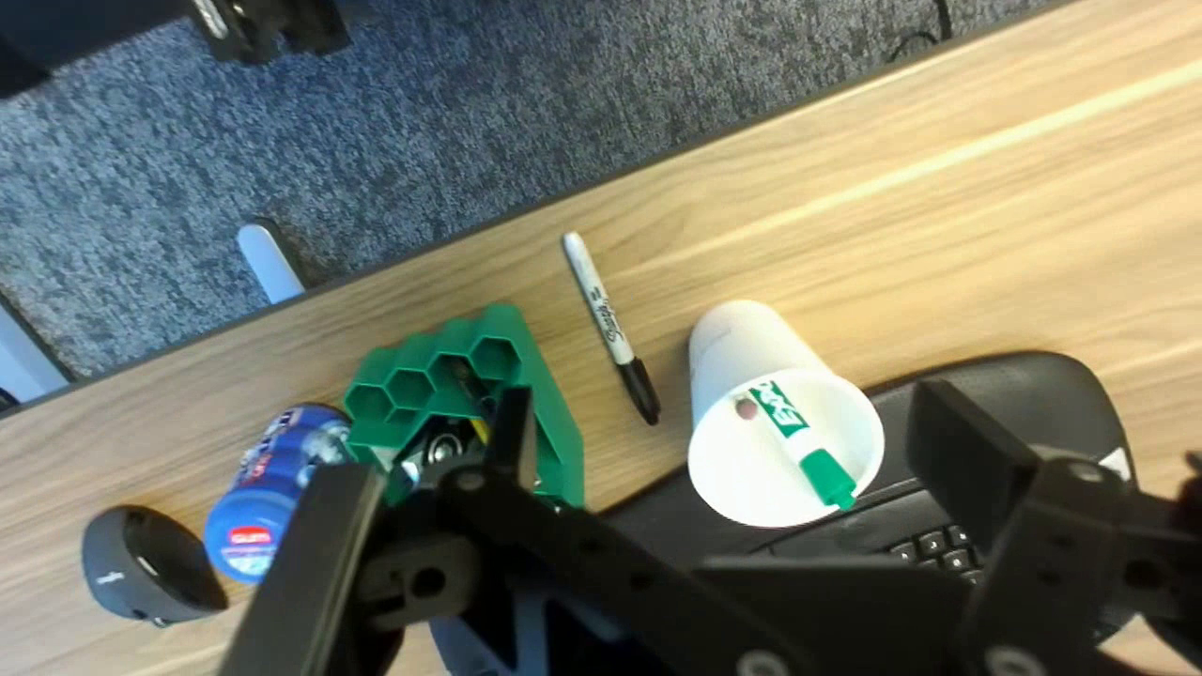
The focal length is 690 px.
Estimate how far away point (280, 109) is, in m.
1.106
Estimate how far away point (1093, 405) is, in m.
0.435
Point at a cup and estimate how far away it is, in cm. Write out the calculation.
Pixel: (753, 362)
Opposite edges: (699, 493), (822, 361)
Span in pixels = sqrt((822 - 699)^2 + (493 - 361)^2) = 180 px
Actual span ≈ 8.5 cm
Depth = focal length * actual span / span in pixels = 690 * 8.5 / 180 = 32.6 cm
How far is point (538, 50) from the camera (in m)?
1.071
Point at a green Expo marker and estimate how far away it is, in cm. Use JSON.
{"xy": [828, 477], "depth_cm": 33.7}
